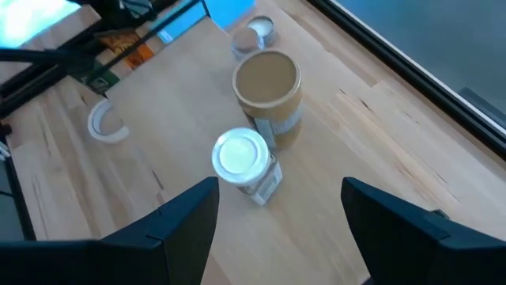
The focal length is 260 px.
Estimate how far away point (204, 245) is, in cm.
8.7
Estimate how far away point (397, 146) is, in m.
0.429
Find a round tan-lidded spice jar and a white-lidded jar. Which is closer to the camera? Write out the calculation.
Round tan-lidded spice jar: pixel (266, 79), depth ≈ 21.2 cm
White-lidded jar: pixel (247, 165), depth ≈ 18.0 cm
Compare the depths: 18.0 < 21.2
Closer: white-lidded jar
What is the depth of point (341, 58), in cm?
50.5
